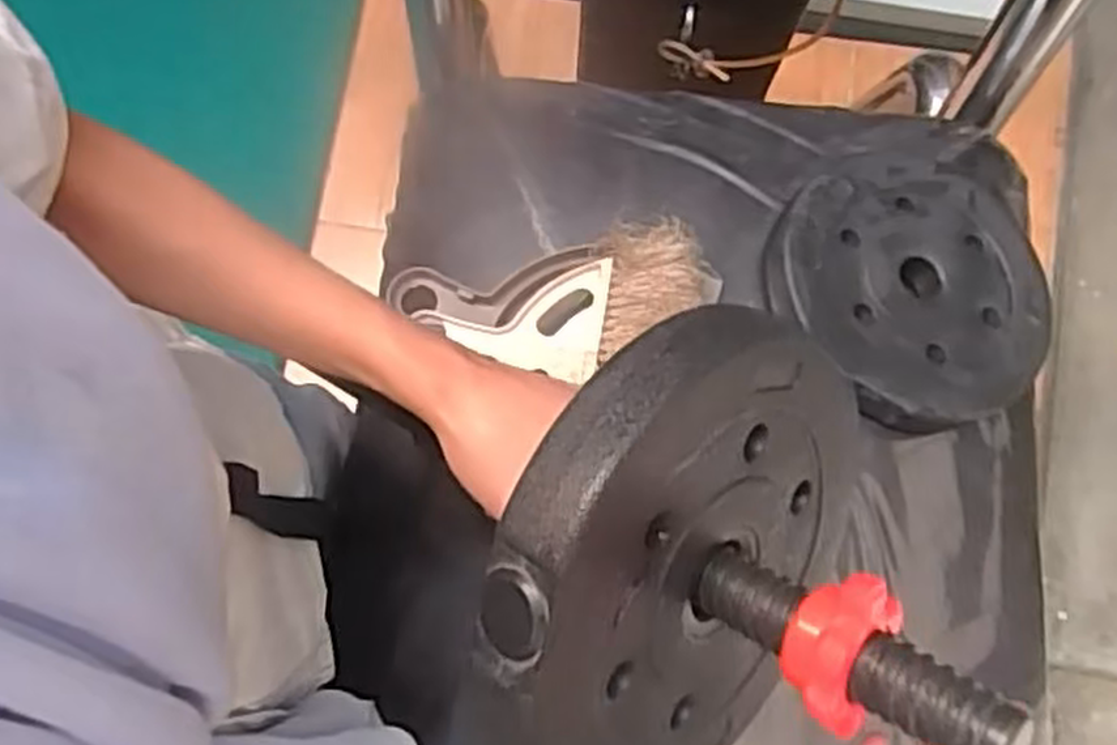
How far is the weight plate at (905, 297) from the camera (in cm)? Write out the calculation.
Endpoints: (909, 123), (910, 434)
Actual size ~ 20.4 cm
Size in pixels = sqrt((910 - 909)**2 + (434 - 123)**2) = 311 px
Focal length ~ 990 px
Depth = focal length * actual size / size in pixels = 990 * 20.4 / 311 = 64.9 cm
